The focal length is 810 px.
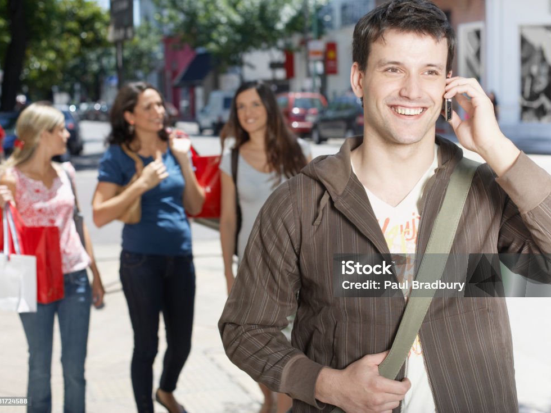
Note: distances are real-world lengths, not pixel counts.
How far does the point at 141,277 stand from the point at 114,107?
951 millimetres

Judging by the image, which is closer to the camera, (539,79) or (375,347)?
(375,347)

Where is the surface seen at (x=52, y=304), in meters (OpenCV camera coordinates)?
(-1.06, 0.47, 3.83)

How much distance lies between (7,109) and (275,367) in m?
25.6

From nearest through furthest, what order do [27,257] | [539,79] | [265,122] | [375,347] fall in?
[375,347], [27,257], [265,122], [539,79]

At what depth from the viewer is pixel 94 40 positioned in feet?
119

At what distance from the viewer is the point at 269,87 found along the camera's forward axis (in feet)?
15.2

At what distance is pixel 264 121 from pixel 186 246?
2.72ft

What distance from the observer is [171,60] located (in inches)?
2507

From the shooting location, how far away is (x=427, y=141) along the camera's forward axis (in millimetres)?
1965

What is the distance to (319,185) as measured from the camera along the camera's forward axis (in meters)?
1.95

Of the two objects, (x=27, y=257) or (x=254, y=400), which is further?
(x=254, y=400)

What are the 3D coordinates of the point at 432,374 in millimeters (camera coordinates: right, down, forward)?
(354, 380, 1830)

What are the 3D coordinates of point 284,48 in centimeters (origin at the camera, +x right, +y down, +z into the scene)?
(46, -834, 4272)

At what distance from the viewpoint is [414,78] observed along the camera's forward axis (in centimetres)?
191

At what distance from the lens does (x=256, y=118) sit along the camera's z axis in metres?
4.50

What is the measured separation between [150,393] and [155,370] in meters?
1.17

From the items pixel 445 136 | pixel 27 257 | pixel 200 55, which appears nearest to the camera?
pixel 445 136

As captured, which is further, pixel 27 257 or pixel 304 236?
pixel 27 257

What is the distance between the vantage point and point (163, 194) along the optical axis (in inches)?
166

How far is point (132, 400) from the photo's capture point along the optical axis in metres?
4.83

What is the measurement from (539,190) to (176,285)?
273 cm

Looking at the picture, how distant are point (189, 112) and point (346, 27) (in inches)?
966
